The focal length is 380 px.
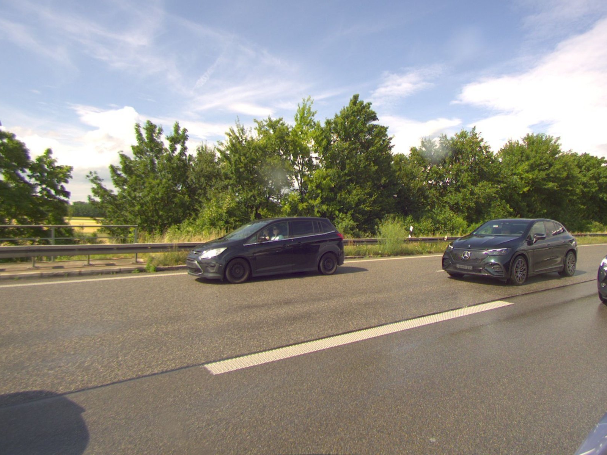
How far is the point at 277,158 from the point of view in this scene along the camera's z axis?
66.7 ft

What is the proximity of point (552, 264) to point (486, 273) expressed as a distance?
8.13 ft

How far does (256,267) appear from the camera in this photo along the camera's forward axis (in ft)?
30.9

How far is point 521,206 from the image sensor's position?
3411 centimetres

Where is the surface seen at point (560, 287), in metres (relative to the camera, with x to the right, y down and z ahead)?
(5.98, 1.35, 8.53)

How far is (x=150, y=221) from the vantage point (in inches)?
870

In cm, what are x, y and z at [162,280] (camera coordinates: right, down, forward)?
(-352, 127, 958)

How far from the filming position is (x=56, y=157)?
19957 millimetres

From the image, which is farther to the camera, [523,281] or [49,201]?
[49,201]

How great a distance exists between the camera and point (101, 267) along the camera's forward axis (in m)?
11.5

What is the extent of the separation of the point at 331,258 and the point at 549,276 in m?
6.20

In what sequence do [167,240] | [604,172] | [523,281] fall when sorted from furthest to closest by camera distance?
[604,172], [167,240], [523,281]

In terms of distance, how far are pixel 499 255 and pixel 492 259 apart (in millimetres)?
199

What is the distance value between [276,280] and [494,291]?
5028 millimetres

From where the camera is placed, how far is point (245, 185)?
22104 mm

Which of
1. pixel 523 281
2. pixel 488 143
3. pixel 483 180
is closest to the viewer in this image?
pixel 523 281

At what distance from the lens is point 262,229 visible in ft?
31.6

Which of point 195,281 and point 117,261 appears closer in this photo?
point 195,281

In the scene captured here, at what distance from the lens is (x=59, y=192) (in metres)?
19.9

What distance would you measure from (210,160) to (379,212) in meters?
10.4

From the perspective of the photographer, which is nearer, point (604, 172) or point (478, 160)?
point (478, 160)

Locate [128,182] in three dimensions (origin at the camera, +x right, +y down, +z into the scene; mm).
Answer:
(-8486, -2102, 18635)

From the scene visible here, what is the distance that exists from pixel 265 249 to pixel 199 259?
1.72 metres
